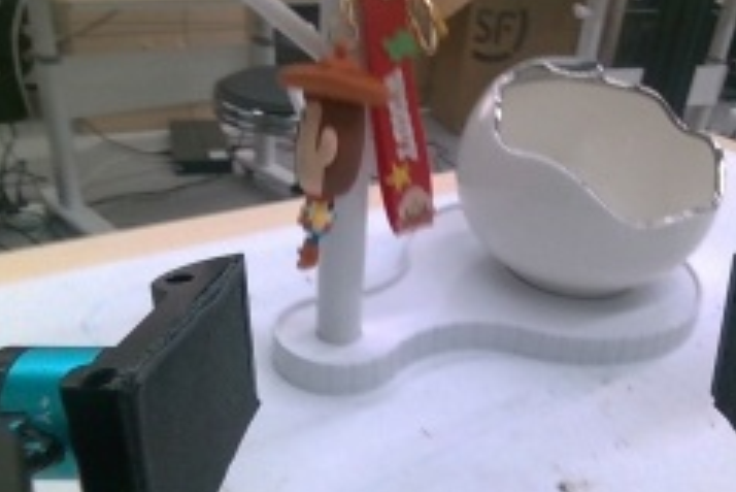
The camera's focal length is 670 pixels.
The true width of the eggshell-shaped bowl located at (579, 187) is 12 cm.
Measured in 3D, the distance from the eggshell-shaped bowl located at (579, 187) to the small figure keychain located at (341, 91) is 13 cm.
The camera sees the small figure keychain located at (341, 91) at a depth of 21 cm.
